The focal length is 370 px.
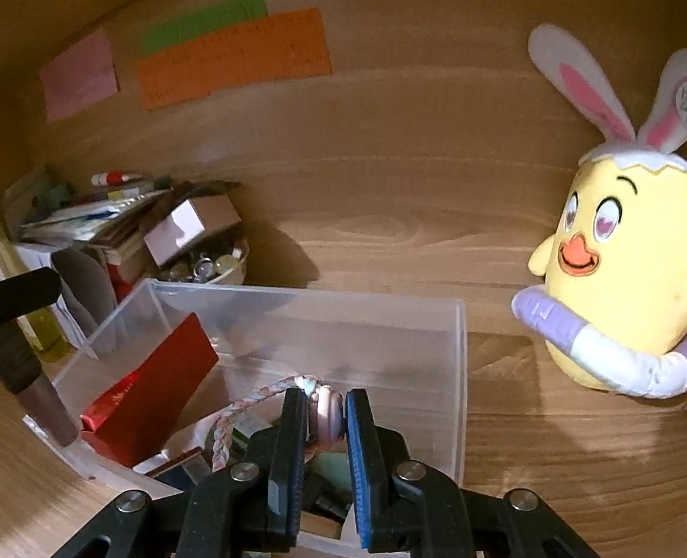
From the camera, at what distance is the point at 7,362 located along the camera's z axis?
0.373 ft

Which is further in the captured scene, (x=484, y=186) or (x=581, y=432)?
(x=484, y=186)

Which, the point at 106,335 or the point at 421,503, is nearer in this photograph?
the point at 421,503

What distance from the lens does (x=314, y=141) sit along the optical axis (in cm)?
32.1

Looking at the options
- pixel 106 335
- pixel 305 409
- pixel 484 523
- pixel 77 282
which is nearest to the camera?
pixel 484 523

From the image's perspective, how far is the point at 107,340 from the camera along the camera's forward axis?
0.236 metres

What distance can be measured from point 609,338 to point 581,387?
90mm

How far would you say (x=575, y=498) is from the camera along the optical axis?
166 mm

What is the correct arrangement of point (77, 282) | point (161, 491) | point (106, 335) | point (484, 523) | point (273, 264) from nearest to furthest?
point (484, 523) < point (161, 491) < point (106, 335) < point (77, 282) < point (273, 264)

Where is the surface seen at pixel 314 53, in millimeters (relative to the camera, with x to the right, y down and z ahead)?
(-22, -196, 274)

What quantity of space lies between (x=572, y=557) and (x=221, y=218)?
358 millimetres

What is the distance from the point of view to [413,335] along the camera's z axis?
248 mm

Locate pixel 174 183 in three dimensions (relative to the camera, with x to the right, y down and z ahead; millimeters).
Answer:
(-187, -111, 372)

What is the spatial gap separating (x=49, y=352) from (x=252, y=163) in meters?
0.322

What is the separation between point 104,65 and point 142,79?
0.212 feet

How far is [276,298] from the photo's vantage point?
25.7 centimetres

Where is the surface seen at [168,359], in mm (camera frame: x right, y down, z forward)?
(-130, 59, 246)

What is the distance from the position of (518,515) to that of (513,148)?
0.299 meters

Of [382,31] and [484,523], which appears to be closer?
[484,523]

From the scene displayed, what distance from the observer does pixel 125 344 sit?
0.832 feet

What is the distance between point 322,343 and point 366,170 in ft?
0.532

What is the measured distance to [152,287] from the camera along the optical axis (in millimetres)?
285

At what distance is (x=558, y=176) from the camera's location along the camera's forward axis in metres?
0.281
